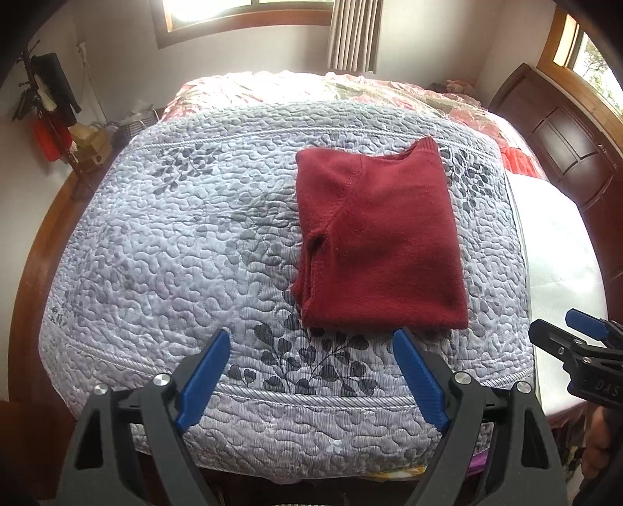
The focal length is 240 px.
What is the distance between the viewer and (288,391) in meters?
0.262

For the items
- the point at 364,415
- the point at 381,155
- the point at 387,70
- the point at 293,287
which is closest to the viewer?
the point at 364,415

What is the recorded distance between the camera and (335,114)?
18.04 inches

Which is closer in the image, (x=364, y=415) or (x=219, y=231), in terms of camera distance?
(x=364, y=415)

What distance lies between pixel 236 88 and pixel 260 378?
51.92 inches

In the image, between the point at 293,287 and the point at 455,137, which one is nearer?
the point at 293,287

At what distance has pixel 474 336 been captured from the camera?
284 millimetres

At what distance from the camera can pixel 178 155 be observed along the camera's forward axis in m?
0.441

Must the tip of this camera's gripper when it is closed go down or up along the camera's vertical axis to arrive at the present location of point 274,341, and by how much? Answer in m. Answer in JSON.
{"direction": "down", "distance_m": 0.064}

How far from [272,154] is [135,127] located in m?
2.058

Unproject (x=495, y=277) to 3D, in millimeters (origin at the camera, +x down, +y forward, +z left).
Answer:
(24, 331, -330)

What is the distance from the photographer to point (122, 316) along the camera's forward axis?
0.285m

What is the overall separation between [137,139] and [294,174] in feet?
1.656

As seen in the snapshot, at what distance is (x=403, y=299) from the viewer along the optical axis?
0.276 metres

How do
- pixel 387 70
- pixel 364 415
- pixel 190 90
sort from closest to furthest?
pixel 364 415 → pixel 190 90 → pixel 387 70

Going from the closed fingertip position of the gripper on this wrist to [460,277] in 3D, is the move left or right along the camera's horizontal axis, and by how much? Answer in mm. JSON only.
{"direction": "right", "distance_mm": 191}

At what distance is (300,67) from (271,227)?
174.7cm

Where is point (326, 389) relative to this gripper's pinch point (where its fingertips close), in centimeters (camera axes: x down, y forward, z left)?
(12.0, 13.3, -1.9)

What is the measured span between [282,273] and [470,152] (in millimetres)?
504

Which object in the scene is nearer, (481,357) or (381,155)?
(481,357)

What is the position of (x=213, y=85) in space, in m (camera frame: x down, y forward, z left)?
(-1.013, 0.984, 0.552)

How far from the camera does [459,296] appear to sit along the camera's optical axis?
0.852 ft

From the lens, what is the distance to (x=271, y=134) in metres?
0.458

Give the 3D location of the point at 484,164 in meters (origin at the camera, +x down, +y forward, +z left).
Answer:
(-0.234, 0.415, -0.410)

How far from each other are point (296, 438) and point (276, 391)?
67 mm

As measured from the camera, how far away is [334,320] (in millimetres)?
271

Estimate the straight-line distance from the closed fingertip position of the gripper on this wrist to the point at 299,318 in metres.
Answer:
0.179
